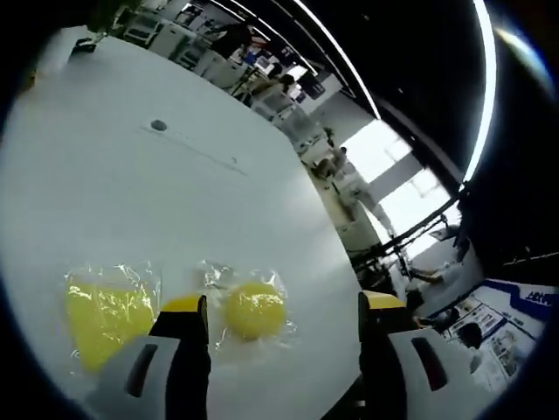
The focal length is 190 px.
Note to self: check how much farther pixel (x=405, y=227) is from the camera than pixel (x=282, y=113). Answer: Around 1.30 m
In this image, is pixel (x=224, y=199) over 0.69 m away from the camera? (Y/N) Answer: N
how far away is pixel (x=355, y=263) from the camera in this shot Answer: Around 0.85 m
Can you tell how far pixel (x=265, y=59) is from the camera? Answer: Around 2.39 m
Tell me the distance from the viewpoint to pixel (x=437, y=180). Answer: Around 3.47 m
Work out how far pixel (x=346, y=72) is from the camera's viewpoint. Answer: Around 4.38 m
